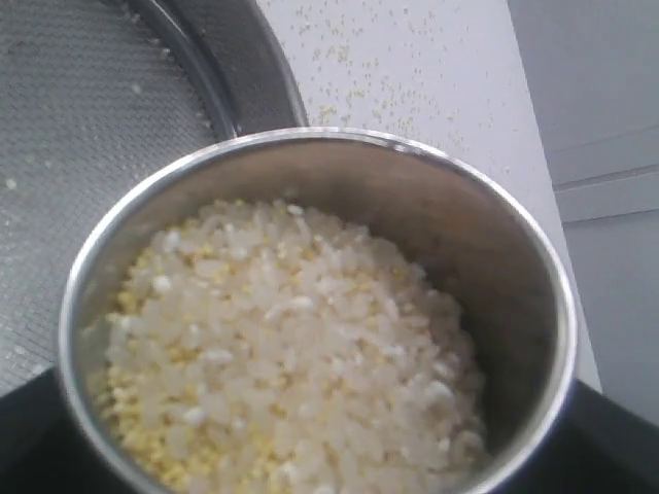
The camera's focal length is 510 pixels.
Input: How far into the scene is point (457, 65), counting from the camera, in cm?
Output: 40.1 cm
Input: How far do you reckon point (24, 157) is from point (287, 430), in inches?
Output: 6.1 in
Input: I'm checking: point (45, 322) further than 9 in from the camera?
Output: no
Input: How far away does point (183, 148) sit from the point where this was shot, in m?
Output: 0.222 m
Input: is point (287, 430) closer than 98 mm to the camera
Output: yes
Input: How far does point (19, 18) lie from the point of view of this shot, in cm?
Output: 19.3 cm
